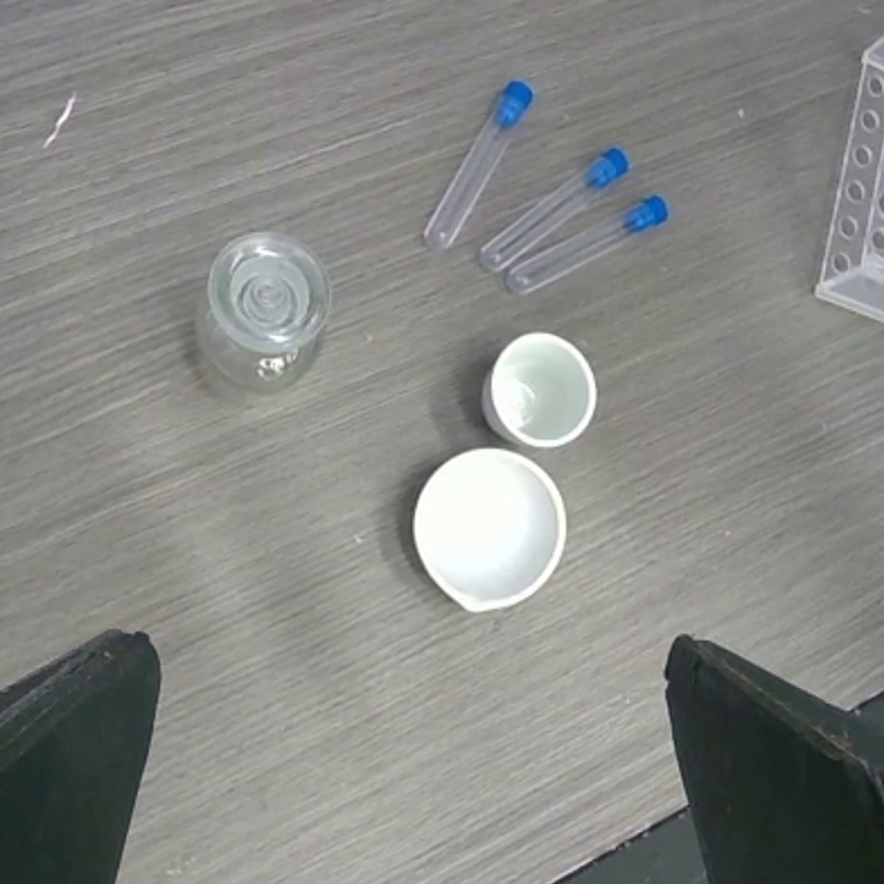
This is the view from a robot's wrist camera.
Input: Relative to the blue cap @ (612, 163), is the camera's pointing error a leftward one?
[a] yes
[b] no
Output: [a] yes
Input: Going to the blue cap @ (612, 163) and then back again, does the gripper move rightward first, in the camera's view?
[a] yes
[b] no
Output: [a] yes
